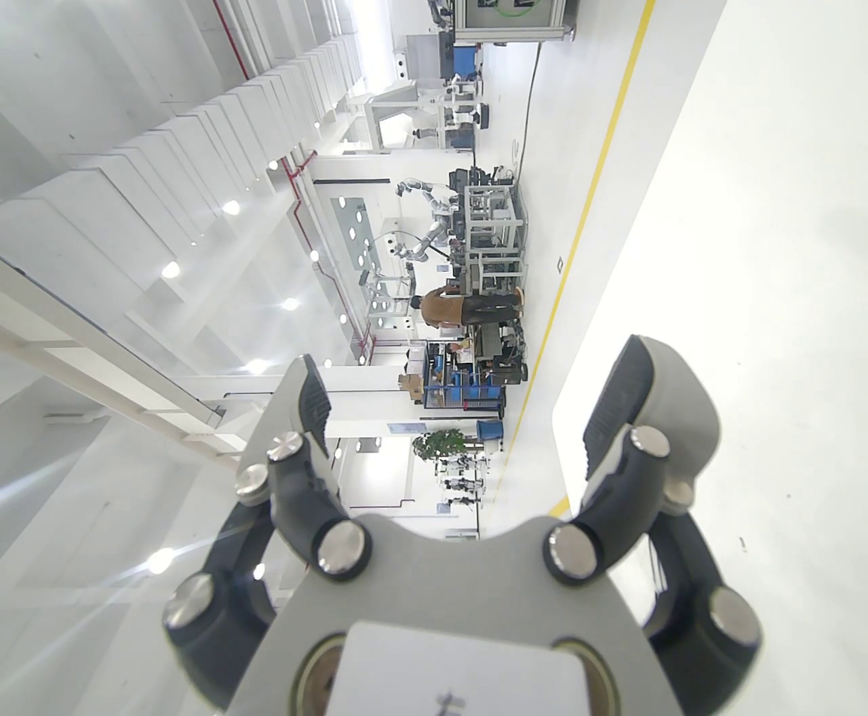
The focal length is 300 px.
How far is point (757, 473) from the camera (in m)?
0.264
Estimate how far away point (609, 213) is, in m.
1.853
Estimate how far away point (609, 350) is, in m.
0.525
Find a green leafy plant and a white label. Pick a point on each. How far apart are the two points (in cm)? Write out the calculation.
Green leafy plant: at (441, 443), depth ≈ 606.7 cm
White label: at (393, 670), depth ≈ 4.5 cm
Offset in the image plane ≈ 216.8 cm
Depth offset = 606.7 - 4.5 = 602.2 cm
Total distance = √(offset in the image plane² + depth offset²) = √(216.8² + 602.2²) = 640.0 cm
